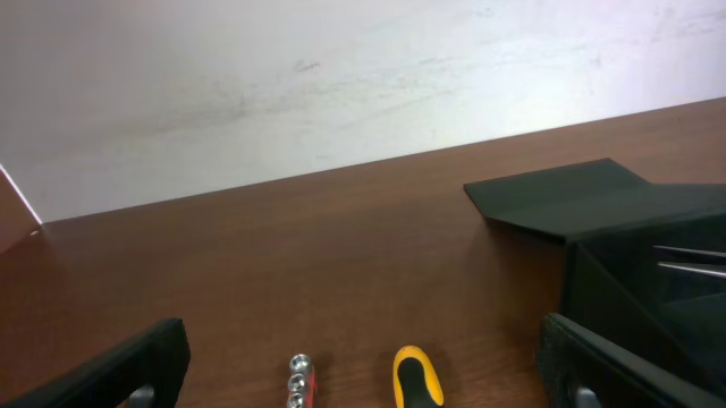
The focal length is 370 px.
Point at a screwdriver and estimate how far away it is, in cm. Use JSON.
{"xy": [416, 387], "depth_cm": 23.1}
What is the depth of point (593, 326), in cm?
24.3
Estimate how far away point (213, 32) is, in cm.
52.0
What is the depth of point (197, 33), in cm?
51.9
